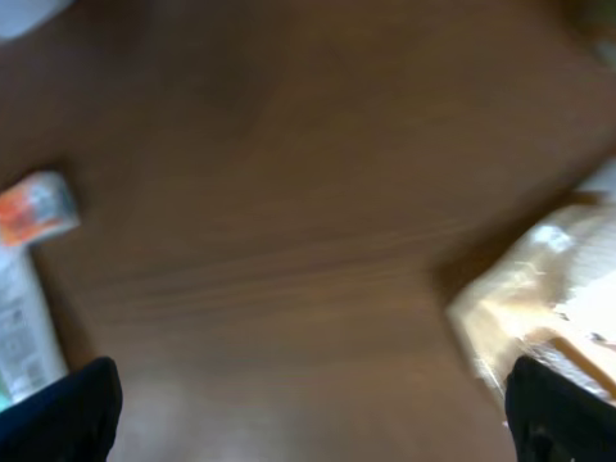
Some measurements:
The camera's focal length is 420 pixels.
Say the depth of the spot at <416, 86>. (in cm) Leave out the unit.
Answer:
27.3
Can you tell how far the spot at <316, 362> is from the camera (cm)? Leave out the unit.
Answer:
32.7
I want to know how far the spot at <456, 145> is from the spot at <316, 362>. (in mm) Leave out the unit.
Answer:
191
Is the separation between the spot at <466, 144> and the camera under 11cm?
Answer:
No.
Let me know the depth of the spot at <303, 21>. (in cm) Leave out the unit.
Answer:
29.1
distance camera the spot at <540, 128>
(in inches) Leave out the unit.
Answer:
9.9
